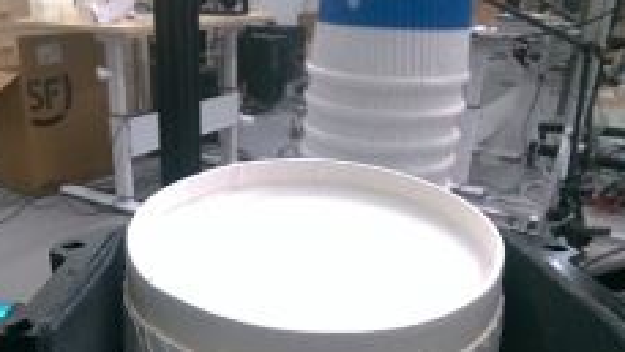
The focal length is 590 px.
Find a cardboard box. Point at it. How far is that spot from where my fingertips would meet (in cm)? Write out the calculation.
Where the fingertips would meet: at (304, 300), depth ≈ 11.4 cm
Cardboard box: at (47, 102), depth ≈ 244.0 cm
Forward = object depth − fingertip depth = 244.0 − 11.4 = 232.6 cm
Right of the fingertips ≈ -86.1 cm
Down from the fingertips ≈ -66.4 cm
Straight-line distance = √(forward² + right² + down²) = √(232.6² + (-86.1)² + (-66.4)²) = 256.8 cm
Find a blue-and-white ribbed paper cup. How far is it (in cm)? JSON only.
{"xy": [315, 271], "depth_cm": 8.8}
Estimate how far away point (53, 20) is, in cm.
214.1
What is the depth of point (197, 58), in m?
1.448
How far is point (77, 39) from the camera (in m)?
2.448
